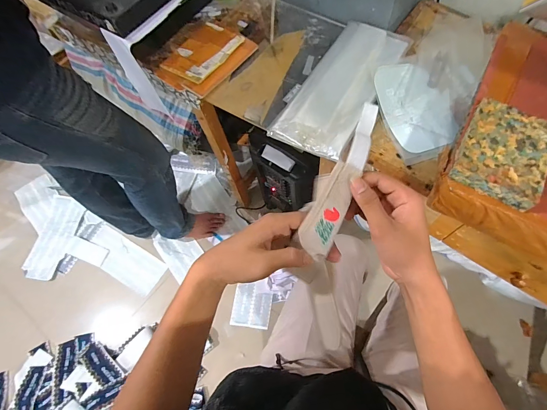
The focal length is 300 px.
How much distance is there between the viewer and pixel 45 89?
2.113ft

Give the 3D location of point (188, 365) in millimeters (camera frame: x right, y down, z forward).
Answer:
(-96, 186, 358)

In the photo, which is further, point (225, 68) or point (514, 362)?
point (514, 362)

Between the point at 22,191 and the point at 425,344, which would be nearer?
the point at 425,344

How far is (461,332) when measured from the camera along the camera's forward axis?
312 mm

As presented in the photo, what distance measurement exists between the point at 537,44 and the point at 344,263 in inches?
20.59

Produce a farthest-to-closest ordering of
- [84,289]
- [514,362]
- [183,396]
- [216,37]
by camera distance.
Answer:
1. [84,289]
2. [514,362]
3. [216,37]
4. [183,396]

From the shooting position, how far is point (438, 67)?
650 mm

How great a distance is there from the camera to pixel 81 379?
1104 mm

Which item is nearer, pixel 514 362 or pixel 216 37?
pixel 216 37

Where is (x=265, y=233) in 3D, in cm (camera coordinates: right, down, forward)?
(-0.7, 3.2, 32.9)

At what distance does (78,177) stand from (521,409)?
5.457 ft

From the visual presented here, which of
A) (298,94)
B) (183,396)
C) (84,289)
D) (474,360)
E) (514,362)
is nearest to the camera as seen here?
(474,360)

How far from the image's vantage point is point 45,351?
47.84 inches

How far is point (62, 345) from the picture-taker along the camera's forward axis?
1.238 metres

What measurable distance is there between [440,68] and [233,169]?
711 mm

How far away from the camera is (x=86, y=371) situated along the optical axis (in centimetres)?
112.1

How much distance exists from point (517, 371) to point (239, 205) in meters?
1.273

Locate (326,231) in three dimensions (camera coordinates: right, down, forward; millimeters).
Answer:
(60, 30, 335)

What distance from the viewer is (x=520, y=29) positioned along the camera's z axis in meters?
0.497

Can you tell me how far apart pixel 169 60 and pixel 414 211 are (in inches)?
24.42

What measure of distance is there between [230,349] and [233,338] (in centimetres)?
3.9

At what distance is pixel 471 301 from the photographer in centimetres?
120.7
